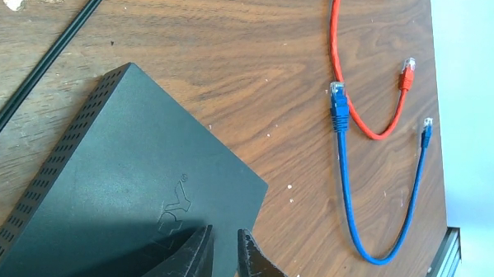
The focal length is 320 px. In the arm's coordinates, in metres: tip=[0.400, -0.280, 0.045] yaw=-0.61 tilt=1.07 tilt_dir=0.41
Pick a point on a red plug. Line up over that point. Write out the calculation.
Red plug: at (407, 72)
Where the gripper would land: (181, 227)
Gap right in the image ≈ 0.333 m
Gap up in the image ≈ 0.166 m
Image right, in the arm's axes = (cos(yaw), sin(yaw)) = (cos(-0.61), sin(-0.61)) = (0.820, -0.573)
Image up, in the arm's axes = (-sin(yaw), cos(yaw)) = (0.573, 0.820)
Move = gap right * image right + gap up * image up = 0.333 * (0.820, -0.573) + 0.166 * (0.573, 0.820) = (0.368, -0.055) m
New position = tip + move = (0.400, -0.280) + (0.368, -0.055) = (0.768, -0.335) m
Distance to move = sqrt(0.368^2 + (-0.055)^2) = 0.372 m
Already lined up (within 0.02 m)? 0.372 >= 0.02, so no
